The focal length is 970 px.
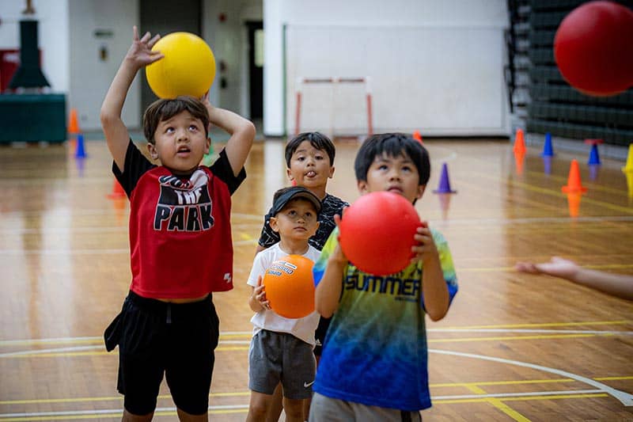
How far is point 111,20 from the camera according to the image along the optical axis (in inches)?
1008

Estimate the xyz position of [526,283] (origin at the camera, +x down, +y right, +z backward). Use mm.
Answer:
(599, 1730, -7977)

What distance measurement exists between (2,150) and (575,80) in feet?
60.8

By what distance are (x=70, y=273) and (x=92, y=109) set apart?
1765cm

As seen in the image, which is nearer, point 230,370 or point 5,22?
point 230,370

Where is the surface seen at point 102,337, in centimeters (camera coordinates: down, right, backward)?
(82, -139, -630)

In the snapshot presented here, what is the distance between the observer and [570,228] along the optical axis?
34.8ft

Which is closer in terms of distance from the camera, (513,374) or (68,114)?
(513,374)

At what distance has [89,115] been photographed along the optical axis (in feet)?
83.1

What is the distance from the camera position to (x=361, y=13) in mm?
23594

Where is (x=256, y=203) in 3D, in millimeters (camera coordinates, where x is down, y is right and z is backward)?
(-103, -776, -12578)

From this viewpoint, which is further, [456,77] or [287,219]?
[456,77]

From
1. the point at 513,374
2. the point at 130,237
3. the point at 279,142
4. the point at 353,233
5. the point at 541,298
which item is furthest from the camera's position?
the point at 279,142

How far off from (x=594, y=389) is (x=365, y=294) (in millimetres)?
2682

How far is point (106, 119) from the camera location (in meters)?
3.62

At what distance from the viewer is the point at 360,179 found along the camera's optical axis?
308cm

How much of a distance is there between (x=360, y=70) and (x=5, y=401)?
19.2 meters

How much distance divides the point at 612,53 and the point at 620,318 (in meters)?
3.75

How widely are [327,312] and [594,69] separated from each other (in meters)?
1.38

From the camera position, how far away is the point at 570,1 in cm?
1964

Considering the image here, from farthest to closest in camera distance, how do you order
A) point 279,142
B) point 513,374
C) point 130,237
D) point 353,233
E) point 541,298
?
point 279,142 → point 541,298 → point 513,374 → point 130,237 → point 353,233

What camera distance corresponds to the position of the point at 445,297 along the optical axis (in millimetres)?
2908

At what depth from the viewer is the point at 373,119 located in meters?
23.8
